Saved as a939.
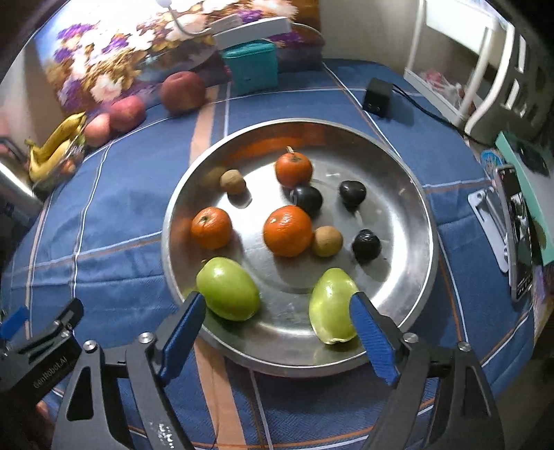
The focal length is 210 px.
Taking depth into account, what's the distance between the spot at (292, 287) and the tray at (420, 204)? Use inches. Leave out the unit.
5.3
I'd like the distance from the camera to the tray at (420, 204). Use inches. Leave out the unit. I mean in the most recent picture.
6.1
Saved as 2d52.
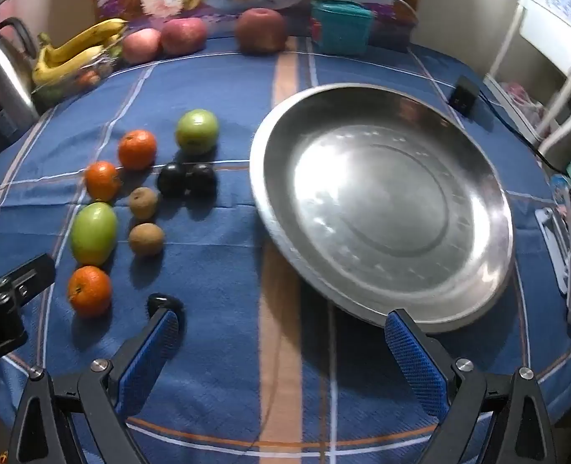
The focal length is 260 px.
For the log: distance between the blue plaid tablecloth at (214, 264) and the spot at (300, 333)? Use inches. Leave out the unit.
2.9
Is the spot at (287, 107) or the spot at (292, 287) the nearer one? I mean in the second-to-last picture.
spot at (292, 287)
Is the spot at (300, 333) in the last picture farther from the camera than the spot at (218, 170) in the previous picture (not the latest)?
no
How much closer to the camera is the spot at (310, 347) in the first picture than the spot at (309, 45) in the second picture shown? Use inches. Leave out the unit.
7.5
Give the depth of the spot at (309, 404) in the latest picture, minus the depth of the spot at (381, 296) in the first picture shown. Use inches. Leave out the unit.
-0.9
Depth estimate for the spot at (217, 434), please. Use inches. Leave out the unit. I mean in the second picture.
4.7
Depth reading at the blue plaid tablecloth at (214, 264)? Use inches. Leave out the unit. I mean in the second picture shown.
6.7
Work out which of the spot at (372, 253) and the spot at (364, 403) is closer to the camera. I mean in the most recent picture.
spot at (364, 403)
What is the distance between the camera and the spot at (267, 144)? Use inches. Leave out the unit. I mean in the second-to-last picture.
8.3
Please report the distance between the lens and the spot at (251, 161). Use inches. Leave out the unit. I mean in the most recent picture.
6.7
